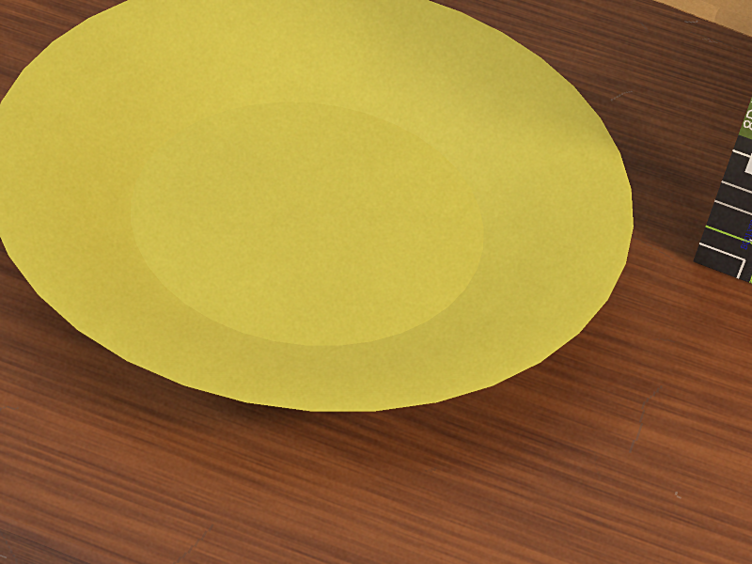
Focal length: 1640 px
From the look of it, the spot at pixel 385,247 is 44.1 centimetres from the camera.
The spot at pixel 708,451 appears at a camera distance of 40.9 centimetres.
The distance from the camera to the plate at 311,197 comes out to 45.2 centimetres.
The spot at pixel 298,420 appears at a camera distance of 40.1 centimetres.
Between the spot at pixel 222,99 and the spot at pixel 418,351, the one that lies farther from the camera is the spot at pixel 222,99.
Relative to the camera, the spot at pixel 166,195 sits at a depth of 44.6 centimetres.
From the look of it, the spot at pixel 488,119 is 47.3 centimetres from the camera.
